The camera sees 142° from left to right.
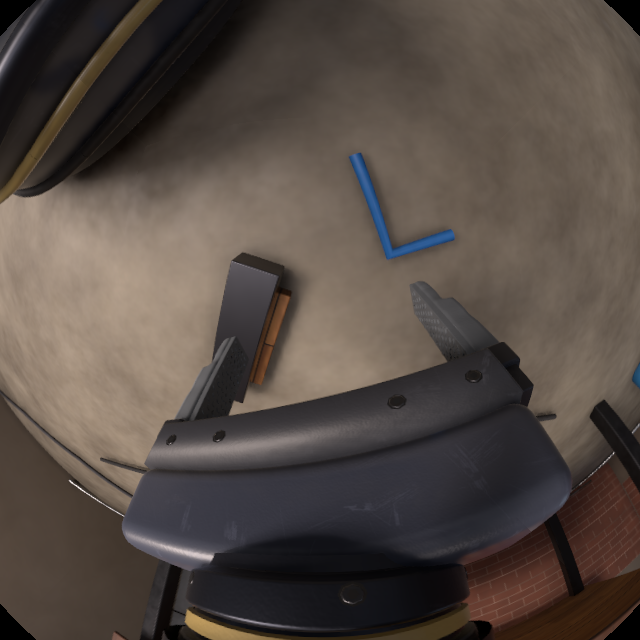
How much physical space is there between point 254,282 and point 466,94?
377mm

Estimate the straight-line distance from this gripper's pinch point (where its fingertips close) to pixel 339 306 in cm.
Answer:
19.8

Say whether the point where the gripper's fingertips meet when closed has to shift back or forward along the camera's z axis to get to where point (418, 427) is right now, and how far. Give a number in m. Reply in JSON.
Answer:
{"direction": "back", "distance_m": 0.106}

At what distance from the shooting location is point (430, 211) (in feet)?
0.943

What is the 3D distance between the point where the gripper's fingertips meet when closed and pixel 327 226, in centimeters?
18.7

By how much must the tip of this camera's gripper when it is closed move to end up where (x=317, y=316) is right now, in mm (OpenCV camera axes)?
(-6, -8, 202)

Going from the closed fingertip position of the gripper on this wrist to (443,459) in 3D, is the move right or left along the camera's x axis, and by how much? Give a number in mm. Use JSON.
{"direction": "right", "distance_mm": 21}

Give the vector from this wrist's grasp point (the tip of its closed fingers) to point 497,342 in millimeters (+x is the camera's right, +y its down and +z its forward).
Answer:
(62, 5, -79)

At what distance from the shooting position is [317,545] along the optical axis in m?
0.033

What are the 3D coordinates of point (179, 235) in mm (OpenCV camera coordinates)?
(-192, -116, 304)

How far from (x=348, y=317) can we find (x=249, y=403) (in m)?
0.244

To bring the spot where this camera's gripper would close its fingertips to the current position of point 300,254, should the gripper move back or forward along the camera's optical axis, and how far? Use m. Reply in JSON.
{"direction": "forward", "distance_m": 0.162}

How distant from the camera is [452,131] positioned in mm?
235

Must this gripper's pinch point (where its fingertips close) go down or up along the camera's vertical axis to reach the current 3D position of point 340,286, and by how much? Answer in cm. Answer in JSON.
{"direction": "up", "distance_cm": 4.7}

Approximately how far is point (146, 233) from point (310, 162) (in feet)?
0.819

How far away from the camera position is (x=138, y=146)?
0.783 feet

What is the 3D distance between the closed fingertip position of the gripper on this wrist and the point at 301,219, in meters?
0.191

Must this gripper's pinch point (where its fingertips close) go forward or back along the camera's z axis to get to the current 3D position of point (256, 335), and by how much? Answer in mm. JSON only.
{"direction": "forward", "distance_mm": 165}

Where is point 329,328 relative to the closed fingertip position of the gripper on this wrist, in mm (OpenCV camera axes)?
(11, 9, 211)

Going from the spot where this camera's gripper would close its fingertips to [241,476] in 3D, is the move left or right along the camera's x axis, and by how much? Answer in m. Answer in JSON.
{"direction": "left", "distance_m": 0.021}
